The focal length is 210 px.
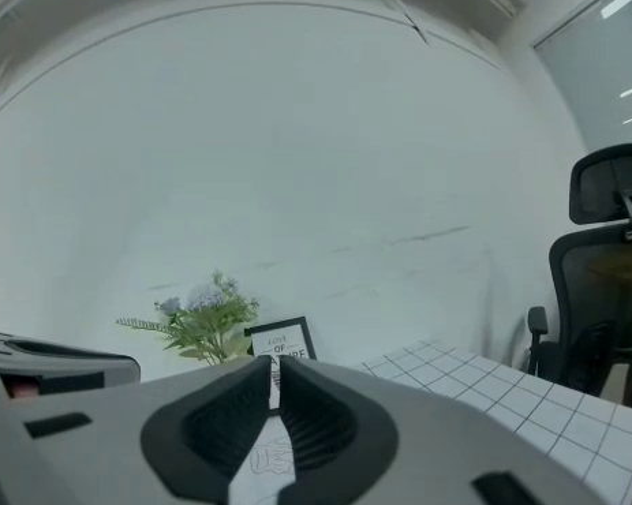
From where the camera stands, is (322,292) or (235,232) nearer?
(235,232)

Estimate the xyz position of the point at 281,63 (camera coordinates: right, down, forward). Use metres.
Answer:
(-0.086, -0.645, 0.554)

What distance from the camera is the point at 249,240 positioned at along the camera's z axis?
49.3cm

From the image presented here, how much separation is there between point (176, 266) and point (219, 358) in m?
0.260

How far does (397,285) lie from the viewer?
597 mm

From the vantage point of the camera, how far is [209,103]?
0.482 m

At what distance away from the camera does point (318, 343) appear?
0.521 meters

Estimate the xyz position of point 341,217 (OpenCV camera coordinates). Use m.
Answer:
(0.071, -0.094, 0.563)

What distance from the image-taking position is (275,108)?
1.756 ft

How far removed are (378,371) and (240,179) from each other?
61.8cm

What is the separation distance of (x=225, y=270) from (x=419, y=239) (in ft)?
1.880

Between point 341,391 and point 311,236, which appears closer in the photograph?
point 341,391

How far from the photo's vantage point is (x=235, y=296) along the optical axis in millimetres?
386

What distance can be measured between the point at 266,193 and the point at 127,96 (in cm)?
60.6

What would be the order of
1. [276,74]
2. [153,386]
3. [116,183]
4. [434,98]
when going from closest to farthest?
1. [153,386]
2. [116,183]
3. [276,74]
4. [434,98]

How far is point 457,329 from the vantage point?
0.663 meters

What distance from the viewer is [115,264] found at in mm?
386

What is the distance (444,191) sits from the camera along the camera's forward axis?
67.8 cm

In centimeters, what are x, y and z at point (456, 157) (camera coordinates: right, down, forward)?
(55.8, -36.2, 71.6)

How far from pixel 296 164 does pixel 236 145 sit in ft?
0.573

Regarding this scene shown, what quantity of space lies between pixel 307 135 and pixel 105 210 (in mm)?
620

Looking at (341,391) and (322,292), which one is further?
(322,292)

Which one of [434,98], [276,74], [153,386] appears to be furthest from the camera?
[434,98]
